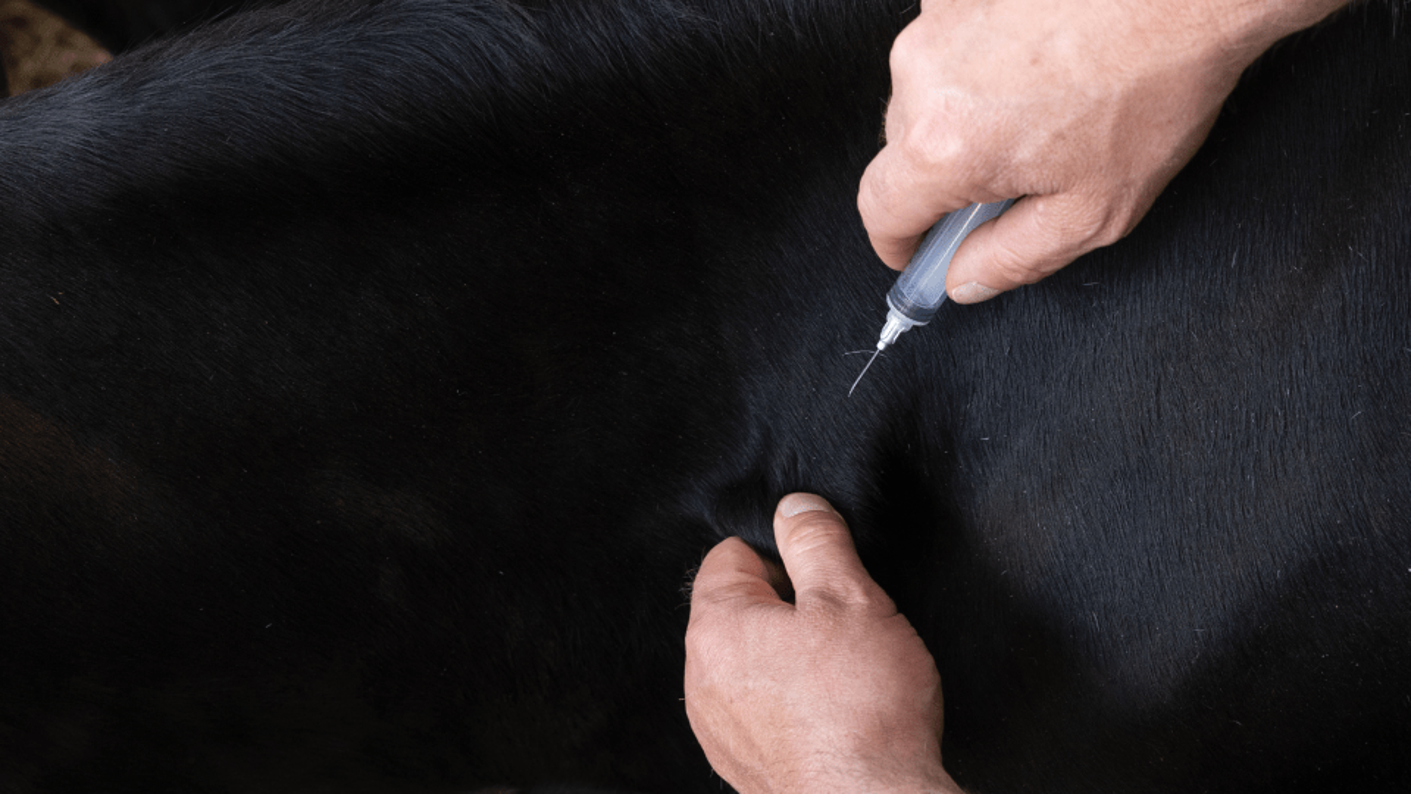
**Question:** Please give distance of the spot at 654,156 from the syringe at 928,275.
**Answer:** 12.8 centimeters

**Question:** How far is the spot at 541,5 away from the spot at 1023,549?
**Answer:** 32.2 centimeters

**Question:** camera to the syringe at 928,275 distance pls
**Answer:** 47.7 centimeters

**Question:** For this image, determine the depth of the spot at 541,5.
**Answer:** 47.8 centimeters

